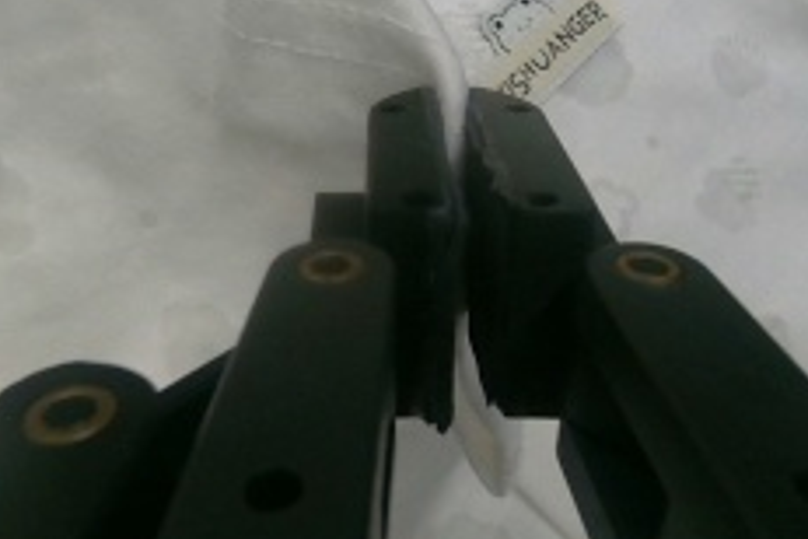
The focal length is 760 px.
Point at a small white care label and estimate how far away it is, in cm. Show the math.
Position in the image: (540, 36)
Opposite edges: (509, 9), (571, 71)
Size in pixels = sqrt((571 - 509)**2 + (71 - 9)**2) = 88 px
Actual size ~ 1.9 cm
Distance from the camera = focal length * actual size / size in pixels = 760 * 1.9 / 88 = 16.4 cm
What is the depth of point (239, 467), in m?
0.056
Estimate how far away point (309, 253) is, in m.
0.083
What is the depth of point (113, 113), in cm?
13.4
